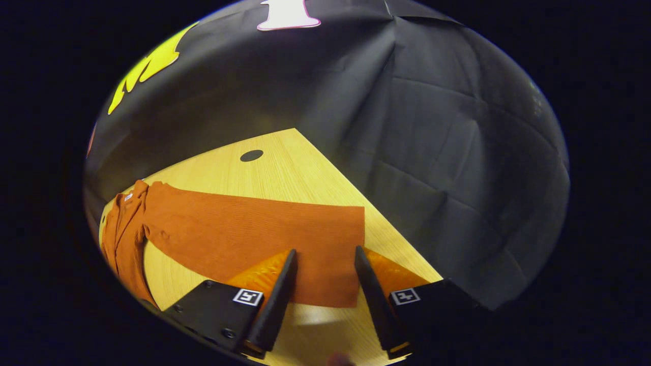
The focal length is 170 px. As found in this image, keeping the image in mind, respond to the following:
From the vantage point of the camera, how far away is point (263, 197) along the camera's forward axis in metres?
0.219

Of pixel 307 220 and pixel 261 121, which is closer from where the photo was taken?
pixel 307 220

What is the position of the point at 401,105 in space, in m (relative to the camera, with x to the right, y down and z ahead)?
(0.259, -0.319, 0.455)

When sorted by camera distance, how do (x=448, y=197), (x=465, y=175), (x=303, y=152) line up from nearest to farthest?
1. (x=303, y=152)
2. (x=465, y=175)
3. (x=448, y=197)

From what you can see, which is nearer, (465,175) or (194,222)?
(194,222)

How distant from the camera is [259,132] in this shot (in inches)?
17.49

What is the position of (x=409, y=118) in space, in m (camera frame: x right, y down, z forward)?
(0.282, -0.267, 0.461)

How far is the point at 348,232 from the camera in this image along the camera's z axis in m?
0.167

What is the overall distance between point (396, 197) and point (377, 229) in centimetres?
50.4

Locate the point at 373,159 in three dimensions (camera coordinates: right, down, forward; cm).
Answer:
(18.8, -12.5, 62.6)

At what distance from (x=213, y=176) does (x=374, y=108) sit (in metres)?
0.544

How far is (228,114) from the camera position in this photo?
1.146 feet

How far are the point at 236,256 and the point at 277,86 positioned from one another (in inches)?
17.83

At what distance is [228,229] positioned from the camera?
17.1 centimetres

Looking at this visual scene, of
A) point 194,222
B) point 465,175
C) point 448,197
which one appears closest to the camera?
point 194,222

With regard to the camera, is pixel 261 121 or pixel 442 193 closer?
pixel 261 121

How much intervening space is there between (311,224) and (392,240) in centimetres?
9.1

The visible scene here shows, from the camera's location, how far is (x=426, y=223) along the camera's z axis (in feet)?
1.780

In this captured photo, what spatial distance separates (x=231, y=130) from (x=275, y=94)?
6.83 inches

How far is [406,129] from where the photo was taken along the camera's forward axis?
489mm

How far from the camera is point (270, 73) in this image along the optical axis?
1.029 feet

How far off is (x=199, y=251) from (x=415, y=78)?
714 mm

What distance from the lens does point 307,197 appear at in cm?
21.4
